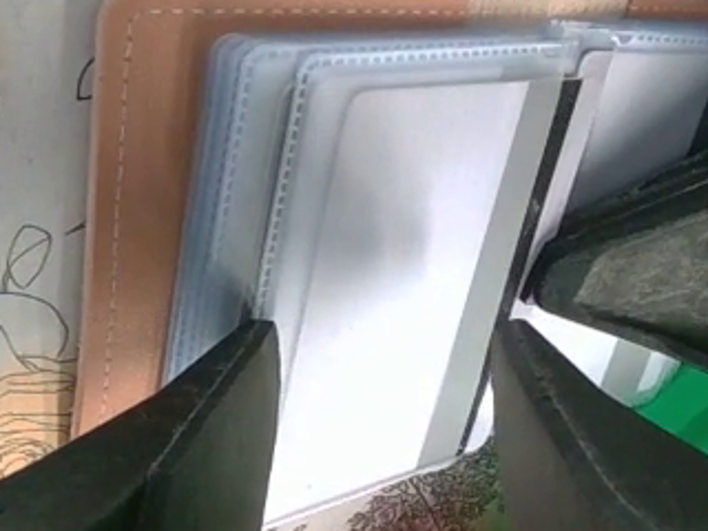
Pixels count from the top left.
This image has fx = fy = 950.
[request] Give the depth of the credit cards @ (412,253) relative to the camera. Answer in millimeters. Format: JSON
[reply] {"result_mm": 162}
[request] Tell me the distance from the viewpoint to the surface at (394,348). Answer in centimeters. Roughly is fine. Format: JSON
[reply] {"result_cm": 17}
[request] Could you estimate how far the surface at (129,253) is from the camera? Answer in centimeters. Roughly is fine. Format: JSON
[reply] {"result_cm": 14}
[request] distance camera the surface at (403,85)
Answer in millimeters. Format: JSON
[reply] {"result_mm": 141}
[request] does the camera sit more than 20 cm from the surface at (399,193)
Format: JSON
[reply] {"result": false}
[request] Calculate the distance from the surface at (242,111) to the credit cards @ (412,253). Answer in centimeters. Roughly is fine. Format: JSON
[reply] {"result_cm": 4}
